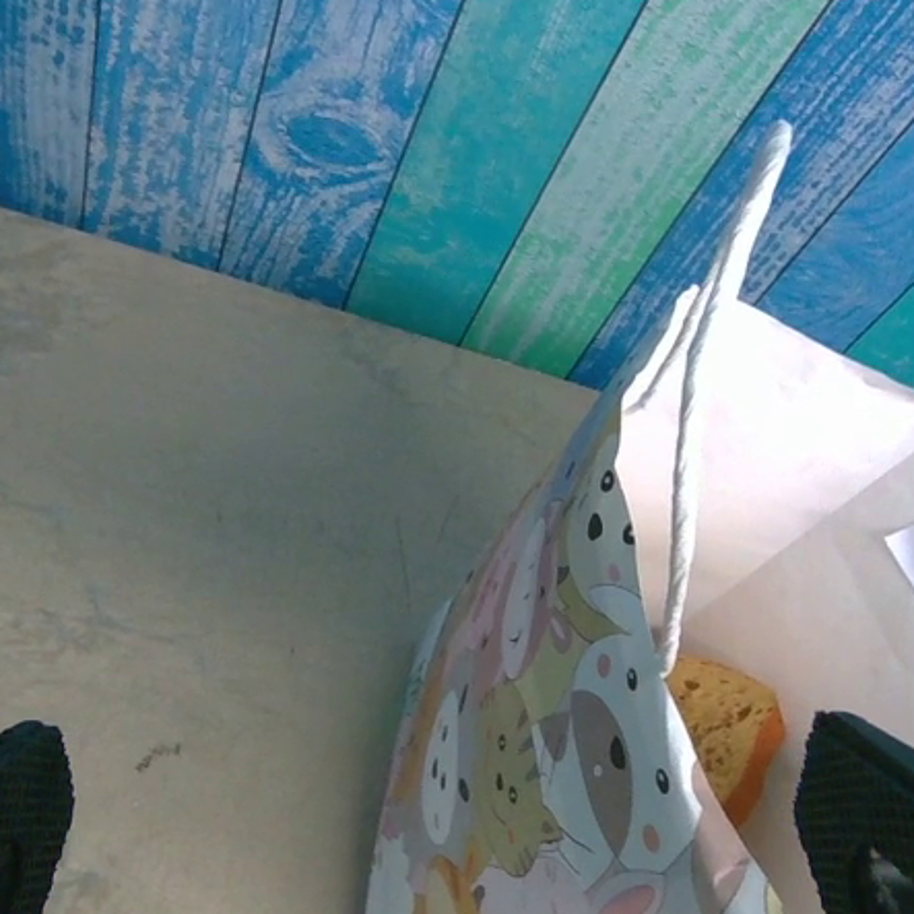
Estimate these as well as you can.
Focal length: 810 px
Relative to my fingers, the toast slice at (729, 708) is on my right.
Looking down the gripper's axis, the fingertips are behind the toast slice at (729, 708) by 18.1 cm.
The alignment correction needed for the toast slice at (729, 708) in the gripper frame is 12.2 cm to the right and 15.9 cm down.
